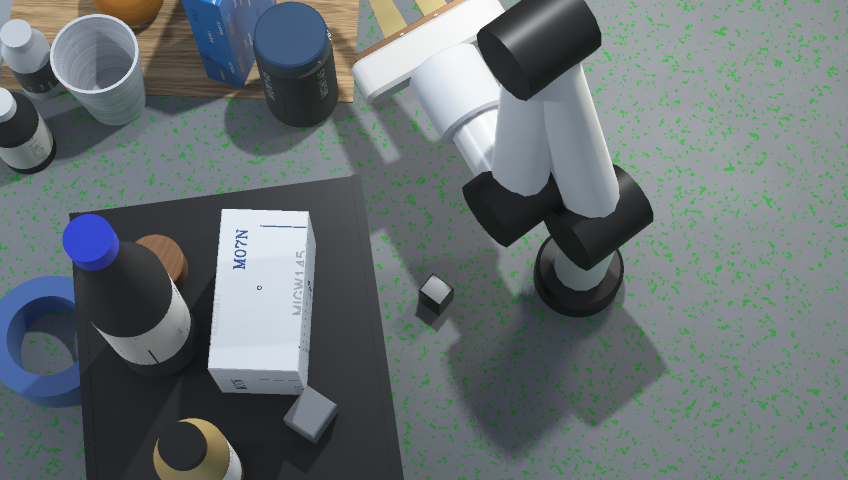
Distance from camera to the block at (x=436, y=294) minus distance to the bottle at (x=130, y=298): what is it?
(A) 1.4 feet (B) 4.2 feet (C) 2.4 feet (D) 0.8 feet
(A)

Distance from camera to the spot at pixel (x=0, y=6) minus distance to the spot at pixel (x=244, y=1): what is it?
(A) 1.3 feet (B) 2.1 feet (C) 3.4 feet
(C)

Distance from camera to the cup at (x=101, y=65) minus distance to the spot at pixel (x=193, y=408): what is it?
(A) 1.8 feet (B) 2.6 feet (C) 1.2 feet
(C)

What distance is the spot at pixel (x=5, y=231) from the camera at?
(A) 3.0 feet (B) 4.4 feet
(B)

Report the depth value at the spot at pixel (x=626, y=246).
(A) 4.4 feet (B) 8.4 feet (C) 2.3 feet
(A)

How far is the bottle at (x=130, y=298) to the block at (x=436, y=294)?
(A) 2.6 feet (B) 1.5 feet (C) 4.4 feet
(B)

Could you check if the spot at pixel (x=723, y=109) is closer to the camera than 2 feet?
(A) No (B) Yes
(A)

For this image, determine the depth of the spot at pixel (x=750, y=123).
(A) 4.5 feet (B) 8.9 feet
(A)

